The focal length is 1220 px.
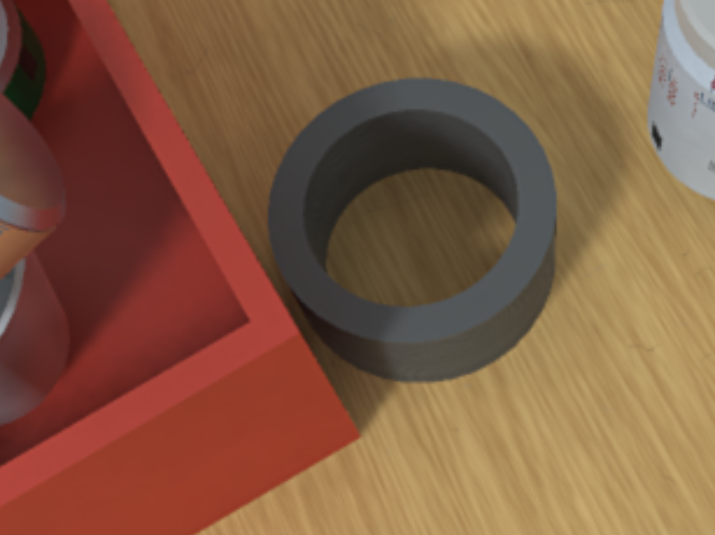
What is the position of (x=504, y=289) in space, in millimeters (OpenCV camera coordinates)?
(50, 8, 413)

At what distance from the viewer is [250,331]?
1.126 feet

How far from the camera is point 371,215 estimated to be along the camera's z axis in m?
0.484

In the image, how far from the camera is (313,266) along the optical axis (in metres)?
0.427

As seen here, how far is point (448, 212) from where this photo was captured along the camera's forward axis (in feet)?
1.573

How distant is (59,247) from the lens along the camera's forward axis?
0.496 metres

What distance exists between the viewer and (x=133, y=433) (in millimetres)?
340

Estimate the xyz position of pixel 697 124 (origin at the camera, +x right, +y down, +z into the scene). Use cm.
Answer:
(11.6, -4.9, 42.0)

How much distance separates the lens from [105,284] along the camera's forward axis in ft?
1.596

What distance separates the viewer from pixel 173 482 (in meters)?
0.389

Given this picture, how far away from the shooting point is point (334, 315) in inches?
16.48
